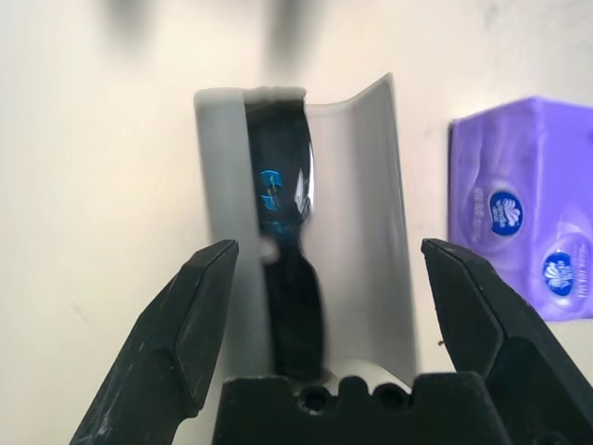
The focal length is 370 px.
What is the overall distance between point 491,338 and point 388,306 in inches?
4.69

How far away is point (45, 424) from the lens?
16.8 cm

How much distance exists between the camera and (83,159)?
0.172 metres

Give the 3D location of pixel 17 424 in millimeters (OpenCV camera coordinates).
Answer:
(-124, 93, 164)

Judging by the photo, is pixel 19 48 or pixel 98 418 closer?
pixel 98 418

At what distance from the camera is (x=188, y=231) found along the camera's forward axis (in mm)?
188

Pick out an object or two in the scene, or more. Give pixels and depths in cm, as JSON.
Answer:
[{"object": "black sunglasses", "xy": [292, 222], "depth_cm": 18.1}]

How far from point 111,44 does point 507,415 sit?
0.686 ft

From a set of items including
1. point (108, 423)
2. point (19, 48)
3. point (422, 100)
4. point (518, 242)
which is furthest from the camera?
point (422, 100)

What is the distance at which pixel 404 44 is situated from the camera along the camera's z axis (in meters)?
0.232

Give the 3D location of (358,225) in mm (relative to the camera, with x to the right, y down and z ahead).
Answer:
(40, 3, 218)

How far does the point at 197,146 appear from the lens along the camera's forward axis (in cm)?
19.0

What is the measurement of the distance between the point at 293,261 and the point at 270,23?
13.2 centimetres

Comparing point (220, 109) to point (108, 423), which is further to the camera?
point (220, 109)

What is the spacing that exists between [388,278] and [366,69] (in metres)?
0.126

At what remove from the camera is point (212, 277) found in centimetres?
9.9

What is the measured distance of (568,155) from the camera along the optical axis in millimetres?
191

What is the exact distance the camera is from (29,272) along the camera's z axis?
0.165 meters
